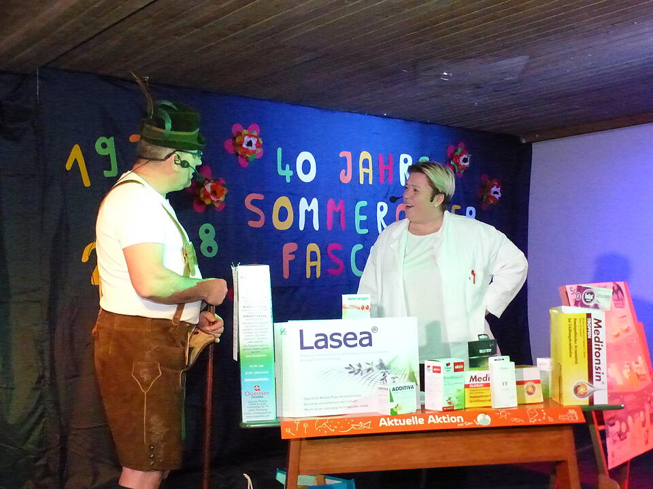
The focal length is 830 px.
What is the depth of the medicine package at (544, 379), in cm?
292.4
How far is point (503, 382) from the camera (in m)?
2.794
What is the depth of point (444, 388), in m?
2.797
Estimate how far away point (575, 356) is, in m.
2.819
